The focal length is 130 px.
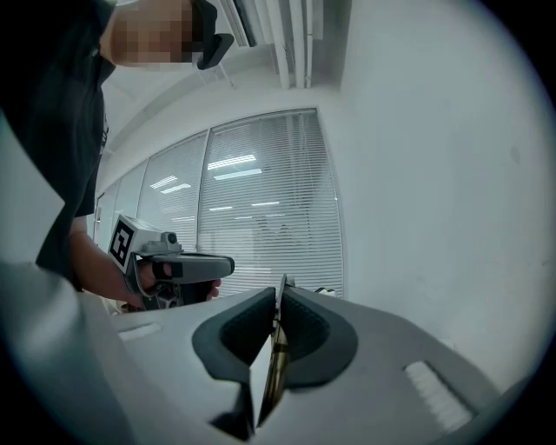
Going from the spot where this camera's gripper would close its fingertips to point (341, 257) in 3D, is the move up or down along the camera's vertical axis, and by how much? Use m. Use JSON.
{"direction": "down", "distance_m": 0.193}

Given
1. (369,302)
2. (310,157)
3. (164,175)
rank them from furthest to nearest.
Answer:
(164,175), (310,157), (369,302)

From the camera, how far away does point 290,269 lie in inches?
34.30

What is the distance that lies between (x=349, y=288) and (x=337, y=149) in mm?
1019

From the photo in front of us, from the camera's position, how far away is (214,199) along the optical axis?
1.018 m

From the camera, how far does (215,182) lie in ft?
3.404

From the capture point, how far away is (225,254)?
94.4 centimetres

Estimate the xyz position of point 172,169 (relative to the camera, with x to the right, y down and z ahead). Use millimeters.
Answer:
(-1165, -567, 1159)

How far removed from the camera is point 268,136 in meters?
1.031

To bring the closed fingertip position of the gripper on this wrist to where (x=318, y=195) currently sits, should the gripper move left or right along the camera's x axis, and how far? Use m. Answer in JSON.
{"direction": "right", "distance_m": 0.292}

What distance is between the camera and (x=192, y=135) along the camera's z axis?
1.183 meters

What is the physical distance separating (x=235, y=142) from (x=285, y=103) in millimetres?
633

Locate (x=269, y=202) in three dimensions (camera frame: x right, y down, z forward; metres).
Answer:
(-0.064, -0.142, 0.949)

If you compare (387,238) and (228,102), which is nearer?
(387,238)

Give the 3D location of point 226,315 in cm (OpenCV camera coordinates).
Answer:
(-2.7, 4.9, 5.7)

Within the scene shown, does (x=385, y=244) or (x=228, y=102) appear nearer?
(x=385, y=244)

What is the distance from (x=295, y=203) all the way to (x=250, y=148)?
2.083 ft

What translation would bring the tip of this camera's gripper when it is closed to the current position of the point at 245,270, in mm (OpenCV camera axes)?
(-235, 308, 806)

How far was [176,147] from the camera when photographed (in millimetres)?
1209

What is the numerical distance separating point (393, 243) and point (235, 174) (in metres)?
1.274

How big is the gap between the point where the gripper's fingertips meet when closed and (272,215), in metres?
0.833

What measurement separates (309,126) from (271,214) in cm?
84.9

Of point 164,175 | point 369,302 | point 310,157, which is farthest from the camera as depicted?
point 164,175

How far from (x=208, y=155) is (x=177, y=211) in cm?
61.5

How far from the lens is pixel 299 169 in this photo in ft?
3.117

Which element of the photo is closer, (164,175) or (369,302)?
(369,302)

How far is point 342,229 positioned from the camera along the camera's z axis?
84.0 centimetres
